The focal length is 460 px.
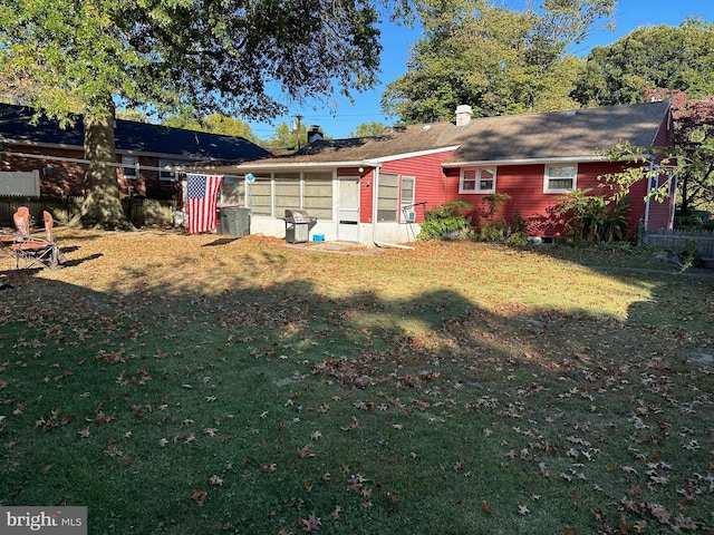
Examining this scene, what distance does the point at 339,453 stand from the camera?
3.58m

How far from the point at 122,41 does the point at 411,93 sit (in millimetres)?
22884

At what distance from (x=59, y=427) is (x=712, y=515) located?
15.7 feet

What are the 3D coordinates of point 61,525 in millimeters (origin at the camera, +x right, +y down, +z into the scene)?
(-1743, 1526, 2719)

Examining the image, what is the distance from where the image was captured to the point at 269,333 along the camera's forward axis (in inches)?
258

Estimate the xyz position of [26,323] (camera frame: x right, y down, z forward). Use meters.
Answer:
(-4.65, 0.79, 6.47)

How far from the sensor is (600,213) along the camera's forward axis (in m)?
15.2

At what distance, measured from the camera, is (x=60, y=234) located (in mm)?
16219

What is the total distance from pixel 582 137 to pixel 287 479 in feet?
57.5

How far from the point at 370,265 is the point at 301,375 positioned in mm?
7406

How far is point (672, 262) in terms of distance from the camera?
12.8 metres

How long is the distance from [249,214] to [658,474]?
17191 mm

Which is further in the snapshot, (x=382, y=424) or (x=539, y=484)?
(x=382, y=424)

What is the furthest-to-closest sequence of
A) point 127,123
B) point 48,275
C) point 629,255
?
point 127,123
point 629,255
point 48,275

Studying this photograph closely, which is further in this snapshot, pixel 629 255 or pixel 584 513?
pixel 629 255

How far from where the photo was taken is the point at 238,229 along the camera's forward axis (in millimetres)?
18375

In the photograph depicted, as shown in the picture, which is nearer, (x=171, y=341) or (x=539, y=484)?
(x=539, y=484)

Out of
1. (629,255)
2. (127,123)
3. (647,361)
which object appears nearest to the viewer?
(647,361)

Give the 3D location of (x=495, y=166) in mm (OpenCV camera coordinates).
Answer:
(5433, -3949, 18000)

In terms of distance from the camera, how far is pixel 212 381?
4852 mm

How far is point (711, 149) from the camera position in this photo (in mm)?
7352

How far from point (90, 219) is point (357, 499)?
1859cm

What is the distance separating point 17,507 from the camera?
281 cm
